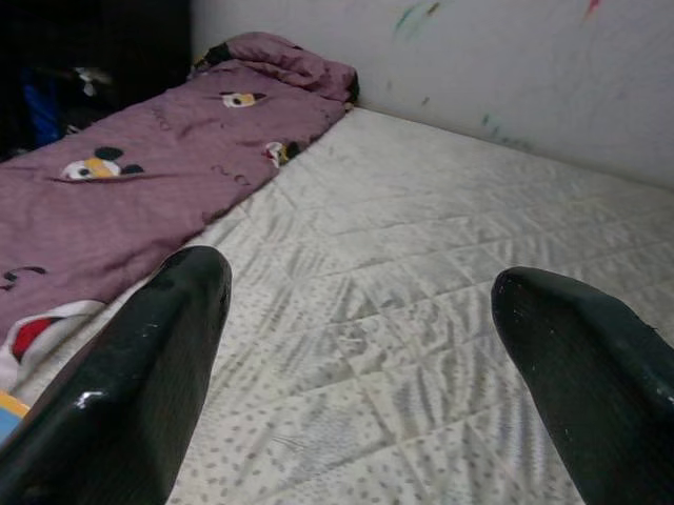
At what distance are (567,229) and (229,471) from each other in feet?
2.652

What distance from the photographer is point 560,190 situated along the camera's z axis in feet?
3.465

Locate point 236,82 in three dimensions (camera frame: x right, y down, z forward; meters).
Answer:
(-0.294, -0.479, 1.206)

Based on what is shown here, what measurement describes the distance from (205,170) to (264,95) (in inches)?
17.15

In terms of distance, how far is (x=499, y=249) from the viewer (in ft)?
2.624

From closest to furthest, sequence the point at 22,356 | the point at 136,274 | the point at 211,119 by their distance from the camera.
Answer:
the point at 22,356
the point at 136,274
the point at 211,119

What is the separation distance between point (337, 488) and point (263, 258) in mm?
366

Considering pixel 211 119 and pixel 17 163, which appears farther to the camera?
pixel 211 119

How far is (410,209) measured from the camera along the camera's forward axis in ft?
2.848

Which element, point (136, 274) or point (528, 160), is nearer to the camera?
point (136, 274)

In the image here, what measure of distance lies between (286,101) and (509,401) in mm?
928

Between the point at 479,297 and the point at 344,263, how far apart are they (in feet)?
0.730

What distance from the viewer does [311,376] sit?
52.0 cm

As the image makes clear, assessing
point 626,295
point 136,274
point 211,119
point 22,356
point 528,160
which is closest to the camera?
point 22,356

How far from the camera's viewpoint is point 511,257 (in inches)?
30.95

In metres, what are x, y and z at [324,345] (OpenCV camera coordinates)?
(-0.021, 0.122, 0.561)

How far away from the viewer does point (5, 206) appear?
0.658 meters

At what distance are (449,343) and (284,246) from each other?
304mm

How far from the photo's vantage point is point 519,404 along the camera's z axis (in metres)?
0.530

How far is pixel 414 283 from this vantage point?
68.8 cm

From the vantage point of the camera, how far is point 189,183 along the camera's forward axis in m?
0.790

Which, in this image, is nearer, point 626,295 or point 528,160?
point 626,295

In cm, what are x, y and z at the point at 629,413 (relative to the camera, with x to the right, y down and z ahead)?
(4.1, 2.3, 6.0)
